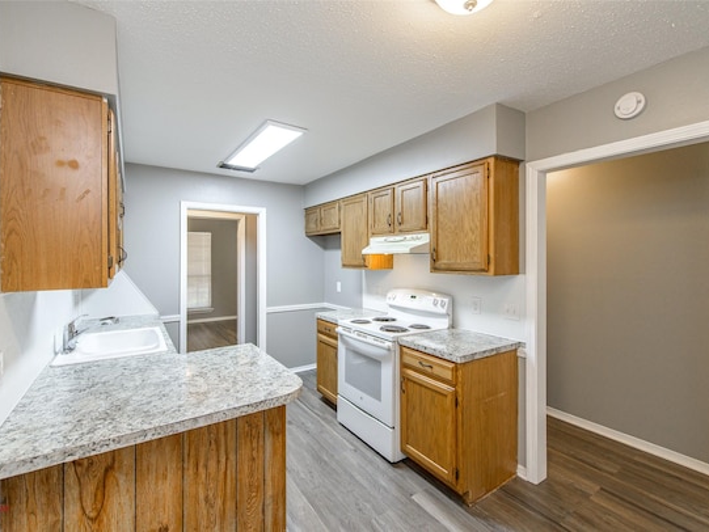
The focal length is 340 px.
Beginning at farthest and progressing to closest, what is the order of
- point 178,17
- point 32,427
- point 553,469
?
point 553,469
point 178,17
point 32,427

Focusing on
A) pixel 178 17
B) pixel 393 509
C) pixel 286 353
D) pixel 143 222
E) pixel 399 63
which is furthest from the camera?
pixel 286 353

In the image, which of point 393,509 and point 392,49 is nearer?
point 392,49

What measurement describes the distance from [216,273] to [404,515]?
758 centimetres

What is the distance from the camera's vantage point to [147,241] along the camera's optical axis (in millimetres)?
3506

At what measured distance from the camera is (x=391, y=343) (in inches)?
96.5

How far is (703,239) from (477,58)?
7.04 feet

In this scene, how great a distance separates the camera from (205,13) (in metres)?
1.36

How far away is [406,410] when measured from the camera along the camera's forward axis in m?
2.42

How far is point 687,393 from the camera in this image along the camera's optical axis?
2454 millimetres

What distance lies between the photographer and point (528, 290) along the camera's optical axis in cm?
230

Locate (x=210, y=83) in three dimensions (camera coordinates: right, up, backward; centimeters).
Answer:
(-81, 103, -189)

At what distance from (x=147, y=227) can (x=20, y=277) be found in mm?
2623

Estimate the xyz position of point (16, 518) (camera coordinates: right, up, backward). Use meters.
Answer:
(-1.03, -0.77, -1.01)

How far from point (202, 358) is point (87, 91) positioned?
127 cm

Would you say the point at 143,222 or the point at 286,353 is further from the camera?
the point at 286,353

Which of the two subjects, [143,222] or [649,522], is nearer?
[649,522]

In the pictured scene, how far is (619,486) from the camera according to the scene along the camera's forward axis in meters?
2.22

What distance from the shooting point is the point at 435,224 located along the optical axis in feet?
8.53

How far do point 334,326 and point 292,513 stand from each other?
5.10ft

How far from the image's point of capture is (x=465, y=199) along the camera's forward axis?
2.38 metres

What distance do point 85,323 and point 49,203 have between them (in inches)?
86.8

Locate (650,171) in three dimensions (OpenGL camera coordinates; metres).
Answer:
(2.29, 0.74, -2.64)
